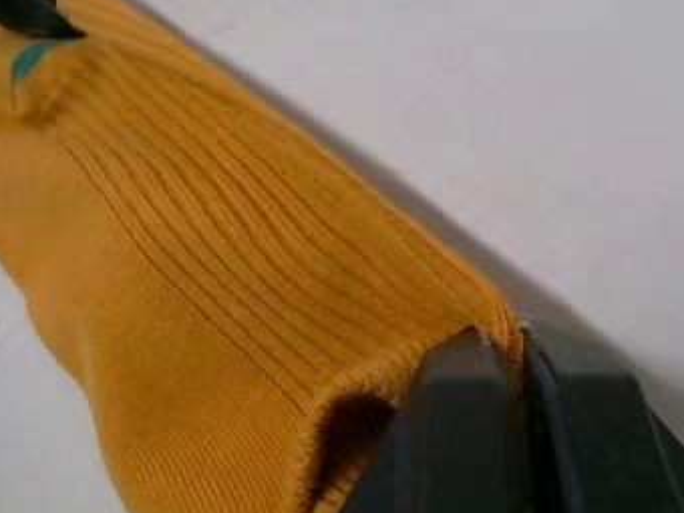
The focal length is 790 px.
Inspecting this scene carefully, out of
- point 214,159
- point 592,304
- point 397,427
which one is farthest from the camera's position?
point 214,159

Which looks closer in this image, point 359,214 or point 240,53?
point 359,214

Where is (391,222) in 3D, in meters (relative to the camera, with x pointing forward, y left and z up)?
(0.118, -0.008, 0.005)

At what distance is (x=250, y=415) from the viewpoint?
0.389 feet

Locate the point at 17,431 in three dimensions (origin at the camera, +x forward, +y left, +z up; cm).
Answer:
(16.7, 6.5, -3.5)

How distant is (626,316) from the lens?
0.355 ft

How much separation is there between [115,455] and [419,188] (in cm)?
6.5

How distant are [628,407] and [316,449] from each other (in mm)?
45

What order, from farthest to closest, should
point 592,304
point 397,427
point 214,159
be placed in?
1. point 214,159
2. point 592,304
3. point 397,427

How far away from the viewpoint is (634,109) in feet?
0.389

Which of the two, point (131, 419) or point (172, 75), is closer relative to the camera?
point (131, 419)

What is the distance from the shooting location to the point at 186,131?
152 mm

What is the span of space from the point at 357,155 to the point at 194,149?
31mm

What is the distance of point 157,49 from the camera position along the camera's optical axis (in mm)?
162

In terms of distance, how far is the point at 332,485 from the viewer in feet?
0.328

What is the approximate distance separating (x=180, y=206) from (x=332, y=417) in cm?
5.5

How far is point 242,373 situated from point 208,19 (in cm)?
9.1

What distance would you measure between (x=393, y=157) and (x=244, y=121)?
0.029 metres

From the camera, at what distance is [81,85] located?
174 mm

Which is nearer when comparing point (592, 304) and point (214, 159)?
point (592, 304)

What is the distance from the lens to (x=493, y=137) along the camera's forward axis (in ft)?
0.421

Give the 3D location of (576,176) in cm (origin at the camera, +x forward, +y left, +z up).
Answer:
(11.9, -3.6, 1.2)

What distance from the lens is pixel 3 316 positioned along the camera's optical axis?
18.2 centimetres
